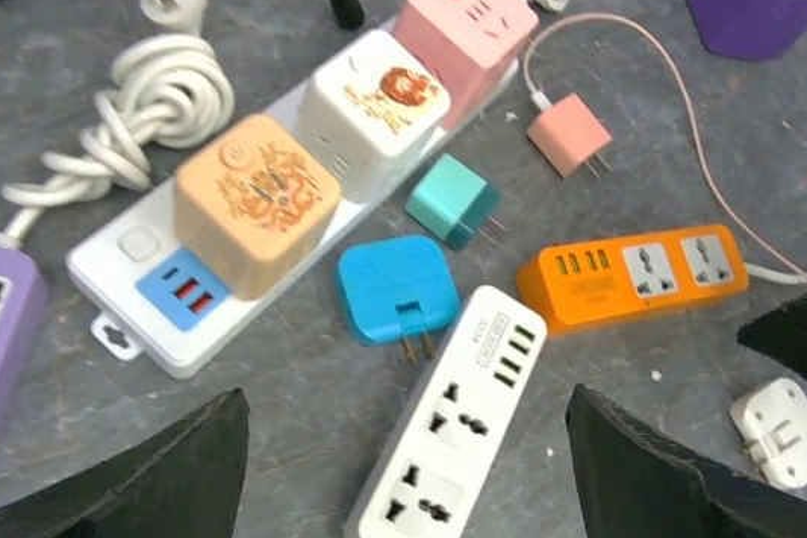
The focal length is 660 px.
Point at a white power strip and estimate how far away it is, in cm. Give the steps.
Position in the image: (418, 497)
Opposite edges: (406, 409), (495, 454)
Apparent size = √((495 − 406)² + (454 − 409)²) = 100 px
Physical size ≈ 5.2 cm
Depth = focal length × physical size / apparent size = 660 × 5.2 / 100 = 34.3 cm
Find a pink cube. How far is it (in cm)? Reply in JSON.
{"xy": [467, 23], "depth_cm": 35.2}
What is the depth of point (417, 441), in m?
0.331
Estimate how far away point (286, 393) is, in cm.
34.8
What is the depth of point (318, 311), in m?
0.368
